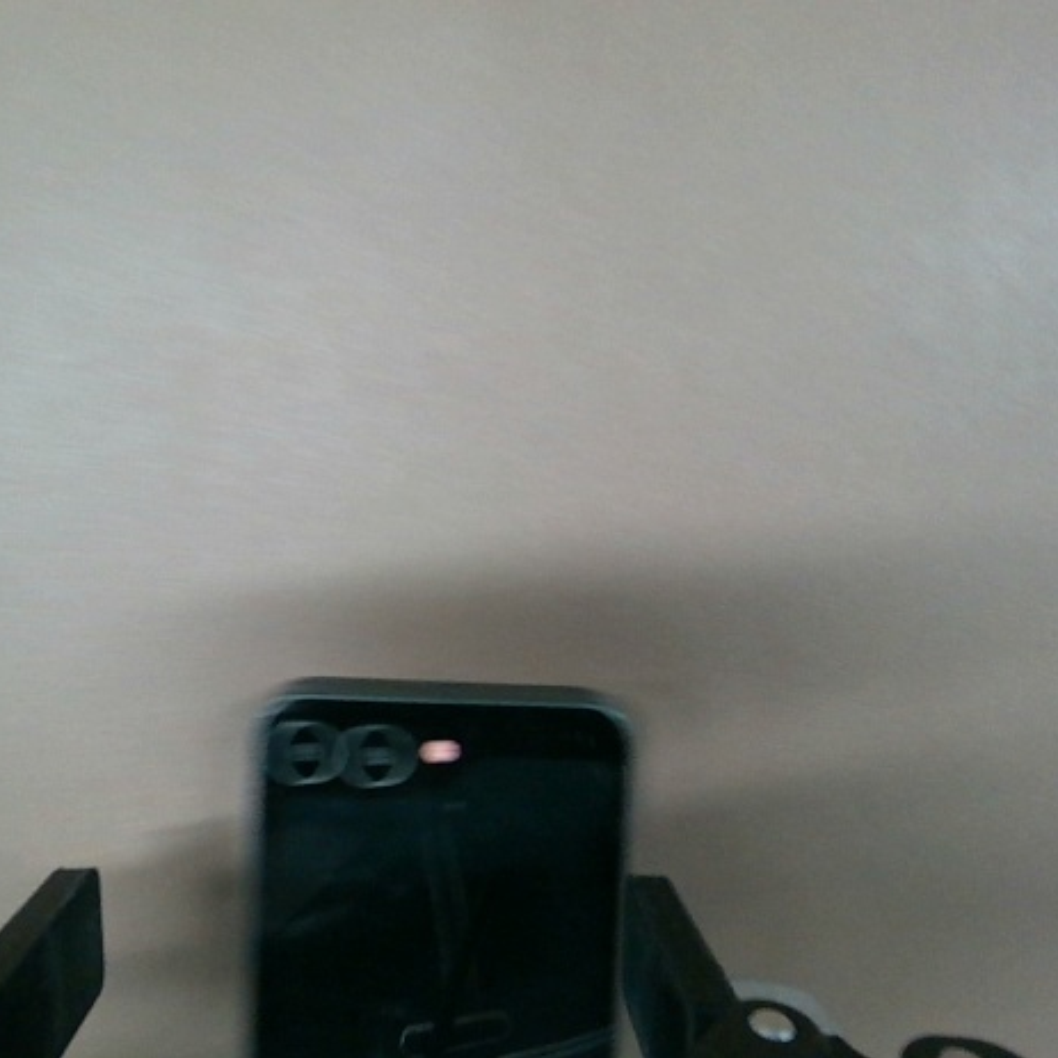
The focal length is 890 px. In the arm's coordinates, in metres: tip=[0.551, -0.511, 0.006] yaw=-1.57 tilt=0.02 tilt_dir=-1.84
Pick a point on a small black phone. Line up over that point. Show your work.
Small black phone: at (444, 892)
Going straight down, the gripper lands at: (365, 893)
Gap right in the picture ≈ 0.015 m
Gap up in the picture ≈ 0.001 m
Picture right, in the arm's axes = (cos(yaw), sin(yaw)) = (cos(-1.57), sin(-1.57)) = (0.001, -1.000)
Picture up, in the arm's axes = (-sin(yaw), cos(yaw)) = (1.000, 0.001)
Move = gap right * picture right + gap up * picture up = 0.015 * (0.001, -1.000) + 0.001 * (1.000, 0.001) = (0.001, -0.015) m
New position = tip + move = (0.551, -0.511) + (0.001, -0.015) = (0.552, -0.526) m
Length of the move = sqrt(0.001^2 + (-0.015)^2) = 0.015 m
Lined up already (within 0.02 m)? 0.015 < 0.02, so yes
